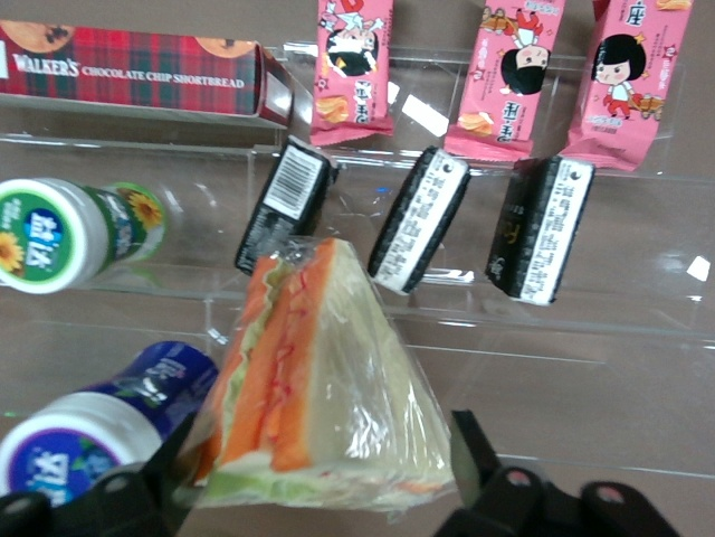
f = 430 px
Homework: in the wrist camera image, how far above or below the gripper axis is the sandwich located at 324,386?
up 1.7 centimetres
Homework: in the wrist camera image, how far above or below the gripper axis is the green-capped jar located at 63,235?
up 6.3 centimetres
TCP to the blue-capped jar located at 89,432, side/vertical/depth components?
left 8.4 centimetres, then down 0.1 centimetres, then back 1.0 centimetres
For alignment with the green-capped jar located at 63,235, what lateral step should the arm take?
left 13.0 centimetres
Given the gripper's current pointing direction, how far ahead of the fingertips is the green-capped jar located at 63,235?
5.2 centimetres
